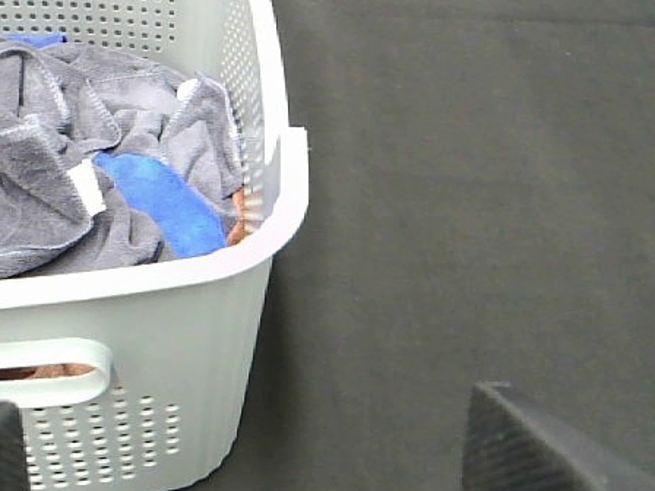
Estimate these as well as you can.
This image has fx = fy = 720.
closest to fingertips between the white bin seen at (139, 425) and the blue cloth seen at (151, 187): The white bin.
